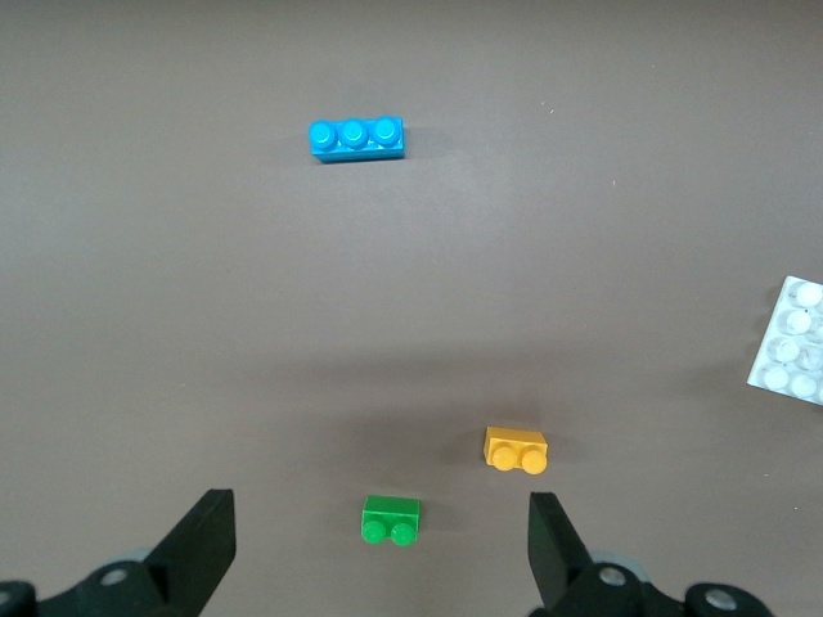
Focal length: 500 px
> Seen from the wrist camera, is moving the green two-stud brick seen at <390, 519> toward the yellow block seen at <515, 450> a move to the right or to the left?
Right
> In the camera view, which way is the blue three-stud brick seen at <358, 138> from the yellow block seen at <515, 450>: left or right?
Left
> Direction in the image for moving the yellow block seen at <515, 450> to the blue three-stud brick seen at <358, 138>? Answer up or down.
Up
